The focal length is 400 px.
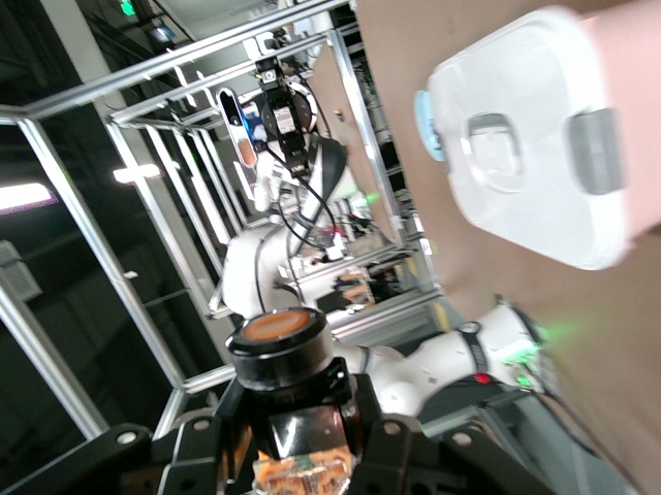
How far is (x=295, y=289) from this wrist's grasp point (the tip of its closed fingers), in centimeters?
79.8

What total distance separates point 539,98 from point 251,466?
0.356 meters

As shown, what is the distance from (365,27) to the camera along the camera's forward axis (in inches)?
51.26

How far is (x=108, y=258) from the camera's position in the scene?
1.475 m

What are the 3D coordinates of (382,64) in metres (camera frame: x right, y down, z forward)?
(0.157, -0.586, 1.259)

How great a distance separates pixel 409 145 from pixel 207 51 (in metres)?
0.786

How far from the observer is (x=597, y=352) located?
0.683 m

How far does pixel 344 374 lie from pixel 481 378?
3.224ft

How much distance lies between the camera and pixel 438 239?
139.2cm

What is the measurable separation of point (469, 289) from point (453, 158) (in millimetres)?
762

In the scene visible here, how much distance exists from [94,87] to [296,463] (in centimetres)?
157.5

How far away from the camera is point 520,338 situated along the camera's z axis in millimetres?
916

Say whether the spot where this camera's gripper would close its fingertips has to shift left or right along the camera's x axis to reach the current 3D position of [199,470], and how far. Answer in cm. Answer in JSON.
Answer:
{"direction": "left", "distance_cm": 2.0}

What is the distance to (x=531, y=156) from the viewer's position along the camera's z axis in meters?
0.390

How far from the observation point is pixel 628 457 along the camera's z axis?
2.334ft

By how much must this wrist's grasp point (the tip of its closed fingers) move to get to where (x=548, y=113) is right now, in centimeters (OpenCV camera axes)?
(19.6, -17.6, 17.7)

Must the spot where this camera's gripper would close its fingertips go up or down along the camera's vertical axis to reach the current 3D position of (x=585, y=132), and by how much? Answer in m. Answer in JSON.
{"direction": "up", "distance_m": 0.151}

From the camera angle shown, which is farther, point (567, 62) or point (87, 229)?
point (87, 229)

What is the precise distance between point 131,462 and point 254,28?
1602 mm

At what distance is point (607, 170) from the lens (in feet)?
1.012

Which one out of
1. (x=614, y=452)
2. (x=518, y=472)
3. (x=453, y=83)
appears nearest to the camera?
(x=518, y=472)

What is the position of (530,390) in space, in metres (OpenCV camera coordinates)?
(0.476, 0.341, 0.957)

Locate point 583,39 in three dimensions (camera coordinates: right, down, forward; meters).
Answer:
(0.184, -0.154, 0.291)

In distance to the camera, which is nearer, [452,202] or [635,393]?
[635,393]

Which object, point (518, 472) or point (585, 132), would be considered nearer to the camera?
point (518, 472)

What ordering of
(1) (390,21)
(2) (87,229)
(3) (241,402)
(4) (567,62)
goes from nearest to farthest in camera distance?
(3) (241,402) < (4) (567,62) < (1) (390,21) < (2) (87,229)

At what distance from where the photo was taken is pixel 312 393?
132mm
